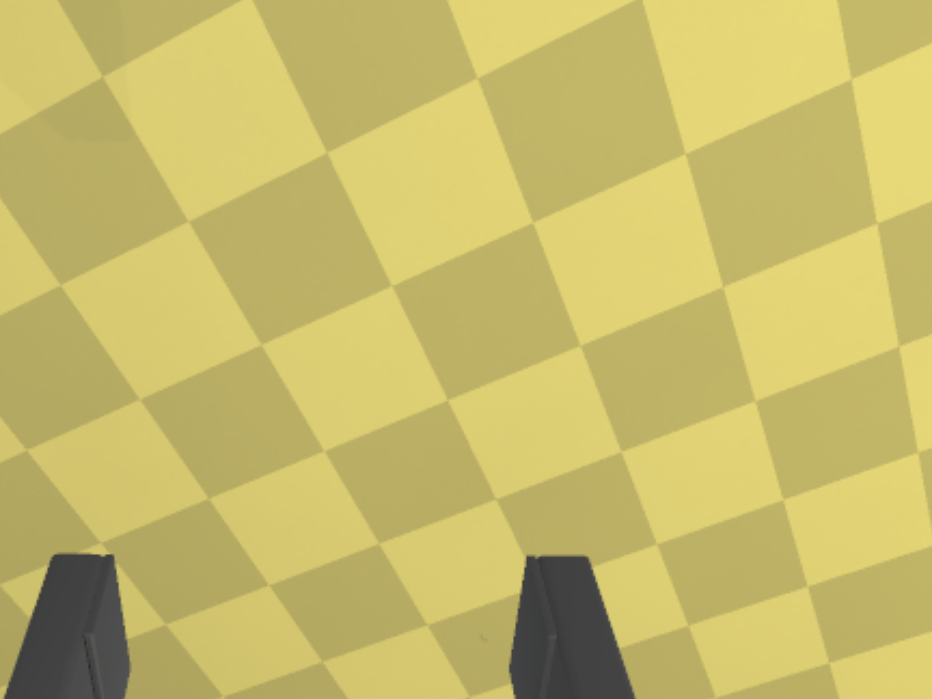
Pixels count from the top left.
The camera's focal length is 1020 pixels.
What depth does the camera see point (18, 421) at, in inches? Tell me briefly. Looks like 6.7 inches.
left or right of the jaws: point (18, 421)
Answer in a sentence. I'm going with left.
